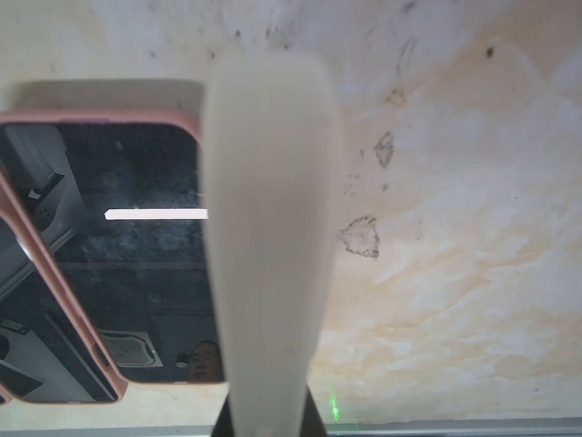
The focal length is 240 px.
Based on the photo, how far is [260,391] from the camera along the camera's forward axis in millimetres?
74

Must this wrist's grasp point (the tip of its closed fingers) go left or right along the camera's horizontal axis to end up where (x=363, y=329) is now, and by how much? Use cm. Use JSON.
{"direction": "right", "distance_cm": 5.1}

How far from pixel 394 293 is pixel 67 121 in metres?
0.151

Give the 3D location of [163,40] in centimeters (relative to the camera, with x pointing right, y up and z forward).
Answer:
(-3.7, 4.8, 6.9)

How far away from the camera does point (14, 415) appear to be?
16.9cm

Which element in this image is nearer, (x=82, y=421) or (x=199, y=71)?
(x=199, y=71)

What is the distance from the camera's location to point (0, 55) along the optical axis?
65mm

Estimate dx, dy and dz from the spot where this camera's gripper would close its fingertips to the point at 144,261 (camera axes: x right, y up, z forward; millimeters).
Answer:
(-52, 38, 3)

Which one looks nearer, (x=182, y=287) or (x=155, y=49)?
(x=155, y=49)

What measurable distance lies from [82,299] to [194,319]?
5.2 cm

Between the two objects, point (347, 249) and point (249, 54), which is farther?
point (347, 249)

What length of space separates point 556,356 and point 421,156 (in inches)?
7.19

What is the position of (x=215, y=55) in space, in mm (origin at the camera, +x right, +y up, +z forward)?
(-23, 45, 73)

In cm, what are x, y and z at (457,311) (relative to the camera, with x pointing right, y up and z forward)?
(9.2, -4.9, 14.5)

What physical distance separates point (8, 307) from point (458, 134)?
203 millimetres

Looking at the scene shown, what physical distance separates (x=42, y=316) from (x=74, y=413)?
0.137 metres

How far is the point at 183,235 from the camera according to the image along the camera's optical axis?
9.1 centimetres

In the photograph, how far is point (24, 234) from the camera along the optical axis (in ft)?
0.273

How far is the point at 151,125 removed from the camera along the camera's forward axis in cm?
7.1

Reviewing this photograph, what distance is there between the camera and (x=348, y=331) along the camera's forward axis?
148mm

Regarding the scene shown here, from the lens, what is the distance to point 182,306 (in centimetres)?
11.3

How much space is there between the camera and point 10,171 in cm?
7.2

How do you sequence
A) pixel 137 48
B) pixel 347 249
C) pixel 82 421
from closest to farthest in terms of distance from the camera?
pixel 137 48
pixel 347 249
pixel 82 421

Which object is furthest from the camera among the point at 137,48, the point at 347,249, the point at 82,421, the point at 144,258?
the point at 82,421

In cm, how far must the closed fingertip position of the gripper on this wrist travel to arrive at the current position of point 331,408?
14.4

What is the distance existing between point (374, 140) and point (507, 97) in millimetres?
43

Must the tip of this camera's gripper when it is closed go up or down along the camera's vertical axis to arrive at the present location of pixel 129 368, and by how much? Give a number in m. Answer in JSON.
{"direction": "down", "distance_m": 0.029}
